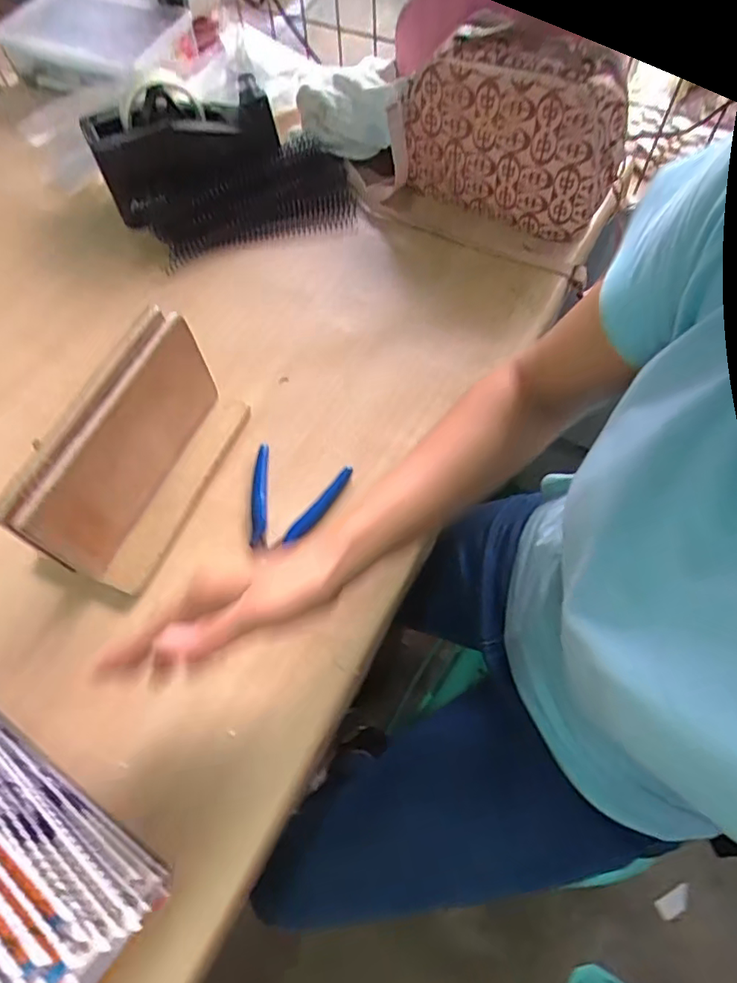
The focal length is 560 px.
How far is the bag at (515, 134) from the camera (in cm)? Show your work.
Endpoints: (403, 131), (626, 131)
True size: about 22.5 cm
Size in the image = 626 - 403 = 223 px
Depth = focal length * true size / size in the image = 560 * 22.5 / 223 = 56.5 cm
